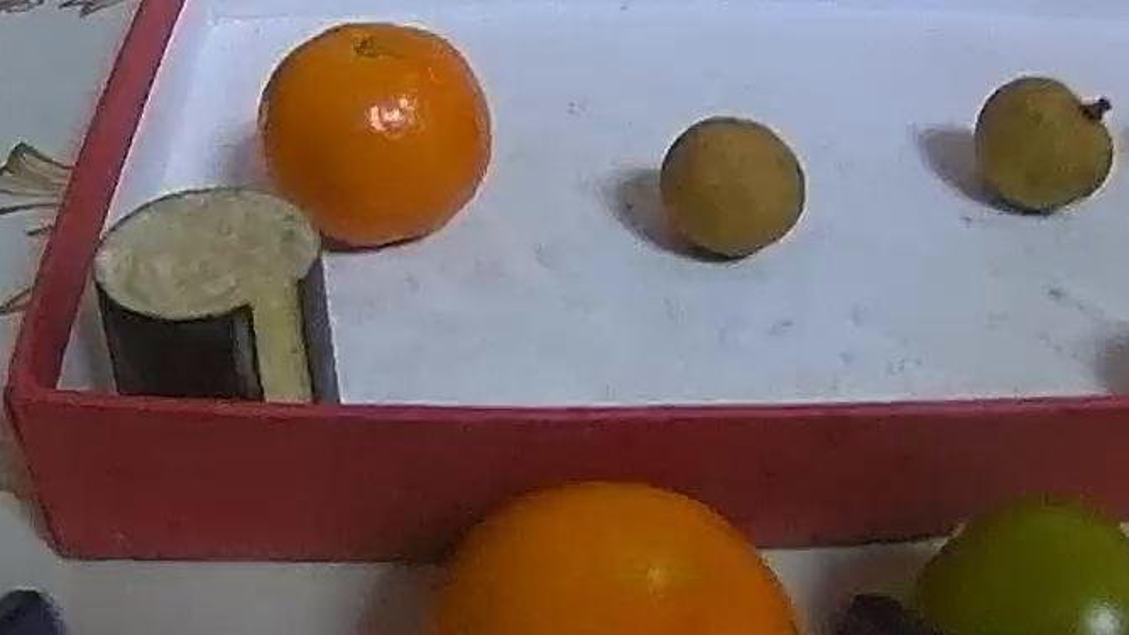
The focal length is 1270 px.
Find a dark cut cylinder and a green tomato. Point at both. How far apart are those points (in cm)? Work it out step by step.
Dark cut cylinder: pixel (208, 286), depth ≈ 17.2 cm
Green tomato: pixel (1043, 583), depth ≈ 14.1 cm
Gap in the image plane ≈ 11.3 cm
Depth gap = 17.2 − 14.1 = 3.1 cm
Total distance = √(gap in the image plane² + depth gap²) = √(11.3² + 3.1²) = 11.7 cm
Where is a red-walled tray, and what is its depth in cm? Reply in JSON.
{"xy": [132, 477], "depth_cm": 16.4}
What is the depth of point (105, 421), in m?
0.157
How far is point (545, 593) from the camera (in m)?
0.136
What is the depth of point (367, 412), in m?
0.155
